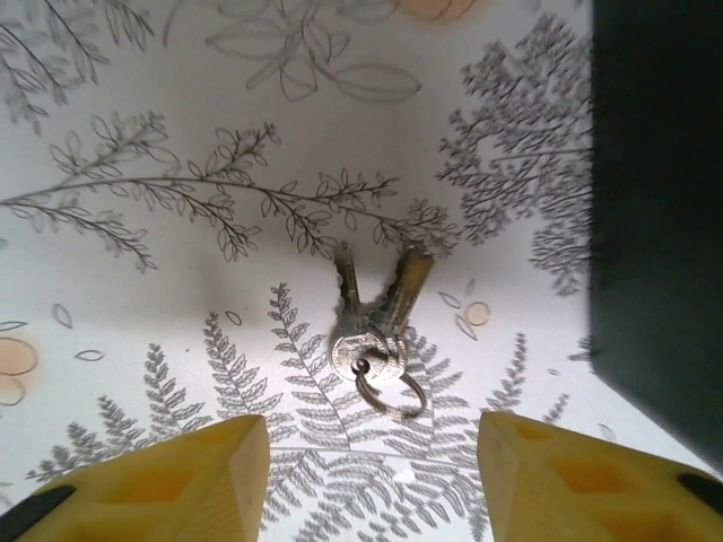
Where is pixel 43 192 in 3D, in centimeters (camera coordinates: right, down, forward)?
(-7.7, -1.9, 10.4)

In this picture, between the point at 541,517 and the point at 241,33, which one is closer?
the point at 541,517

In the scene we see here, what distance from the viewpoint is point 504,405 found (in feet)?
0.450

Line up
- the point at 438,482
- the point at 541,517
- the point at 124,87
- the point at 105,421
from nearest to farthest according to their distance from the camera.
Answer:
the point at 541,517 < the point at 124,87 < the point at 105,421 < the point at 438,482

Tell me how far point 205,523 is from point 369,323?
7.0 cm

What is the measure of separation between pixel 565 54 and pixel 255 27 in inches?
3.01

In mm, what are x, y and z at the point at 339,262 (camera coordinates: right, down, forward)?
(-7, -2, 118)

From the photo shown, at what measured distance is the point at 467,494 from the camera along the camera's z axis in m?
0.145

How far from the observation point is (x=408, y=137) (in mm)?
111

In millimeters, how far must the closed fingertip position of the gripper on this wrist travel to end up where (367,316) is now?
36

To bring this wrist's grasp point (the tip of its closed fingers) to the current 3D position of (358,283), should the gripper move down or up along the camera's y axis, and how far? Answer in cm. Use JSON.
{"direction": "up", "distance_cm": 3.1}

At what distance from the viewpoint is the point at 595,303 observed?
129mm

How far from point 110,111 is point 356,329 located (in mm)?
81

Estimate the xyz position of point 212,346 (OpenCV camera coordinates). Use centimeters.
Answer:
(-4.1, 2.0, 11.9)

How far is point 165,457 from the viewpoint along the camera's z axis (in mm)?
72

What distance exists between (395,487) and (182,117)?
0.124 m

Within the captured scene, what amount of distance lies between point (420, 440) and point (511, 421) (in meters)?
0.059

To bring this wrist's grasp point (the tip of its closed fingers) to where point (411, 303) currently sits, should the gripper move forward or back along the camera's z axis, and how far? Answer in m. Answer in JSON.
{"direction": "forward", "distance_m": 0.030}

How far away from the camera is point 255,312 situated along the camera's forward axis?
4.66 inches

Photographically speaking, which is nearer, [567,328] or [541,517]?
[541,517]

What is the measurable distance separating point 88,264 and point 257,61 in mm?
65

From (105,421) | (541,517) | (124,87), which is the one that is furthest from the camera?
(105,421)

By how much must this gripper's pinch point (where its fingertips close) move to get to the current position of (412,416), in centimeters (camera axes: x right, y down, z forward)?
(1.3, 1.0, 4.0)

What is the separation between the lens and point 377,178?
0.113 m

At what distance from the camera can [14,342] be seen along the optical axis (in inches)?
4.42

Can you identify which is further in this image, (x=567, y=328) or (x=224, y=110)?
(x=567, y=328)

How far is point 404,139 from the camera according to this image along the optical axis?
0.111 m
